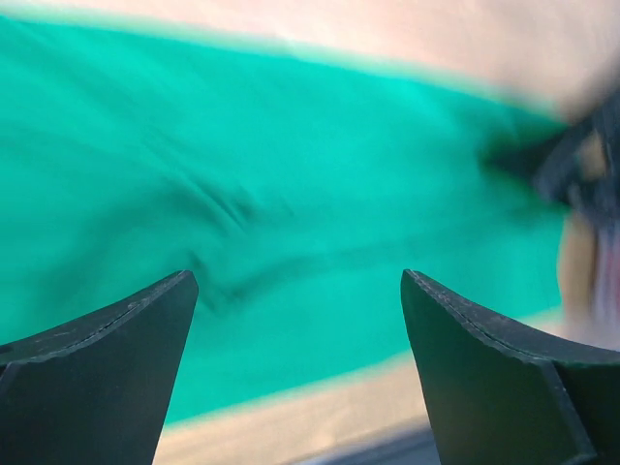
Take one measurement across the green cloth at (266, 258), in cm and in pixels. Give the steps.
Actual size: about 24.7 cm
Endpoints: (249, 399), (292, 57)
Size in the image = sqrt((292 - 249)^2 + (399 - 57)^2) = 345 px
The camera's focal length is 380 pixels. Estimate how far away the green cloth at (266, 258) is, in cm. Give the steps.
Depth = focal length * actual size / size in the image = 380 * 24.7 / 345 = 27.2 cm
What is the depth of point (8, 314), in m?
0.205
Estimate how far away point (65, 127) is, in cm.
20.6
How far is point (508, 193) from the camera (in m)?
0.379
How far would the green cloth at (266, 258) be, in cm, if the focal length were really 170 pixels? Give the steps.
Depth = focal length * actual size / size in the image = 170 * 24.7 / 345 = 12.2 cm
